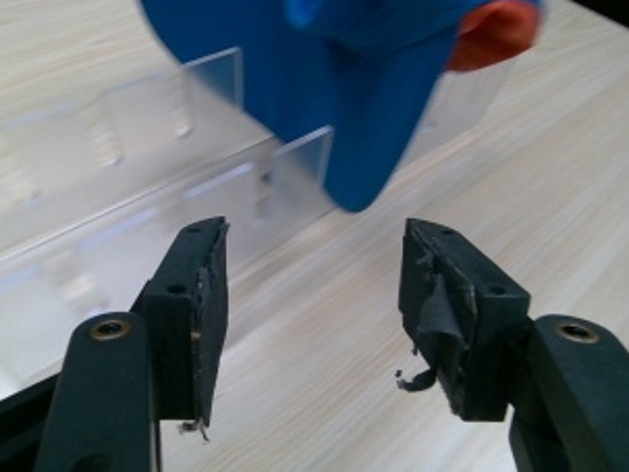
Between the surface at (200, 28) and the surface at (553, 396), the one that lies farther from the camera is the surface at (200, 28).
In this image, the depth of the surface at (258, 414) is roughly 17.9 cm.
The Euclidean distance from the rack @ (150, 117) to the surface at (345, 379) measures 14.4 cm.
